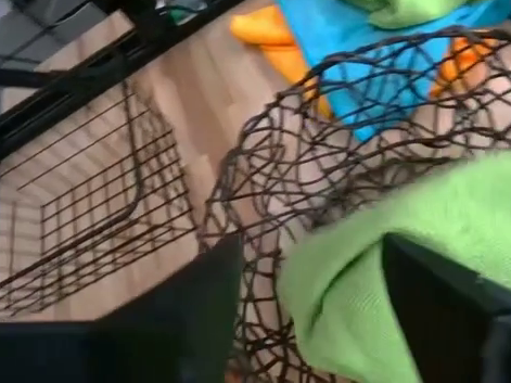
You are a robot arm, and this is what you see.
In the wrist cam, what up/down offset separates the end effector's pointing axis from the blue towel near (331,26)?
A: down: 9cm B: up: 9cm
B
Which way should I jog the tool to line it up with the blue towel near (331,26), left or right?
A: right B: left
A
Relative to the gripper, how far over to the left or right is the green towel near (400,9)?
A: left: 10cm B: right: 10cm
B
From this vantage point, how far off is the blue towel near (331,26)?
A: 88cm B: 40cm C: 192cm D: 418cm
B
